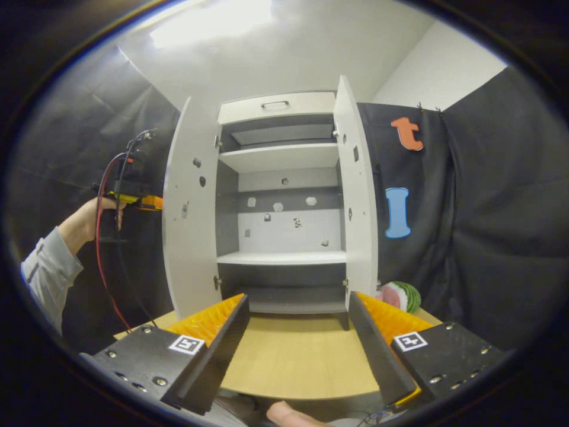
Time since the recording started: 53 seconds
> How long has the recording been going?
53 seconds
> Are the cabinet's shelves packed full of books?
No, there are no books on them.
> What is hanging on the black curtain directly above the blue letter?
An orange letter t
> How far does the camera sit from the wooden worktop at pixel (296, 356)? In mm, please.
430 millimeters.
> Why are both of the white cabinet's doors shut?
They aren't shut; both of the cabinet's doors are standing open.
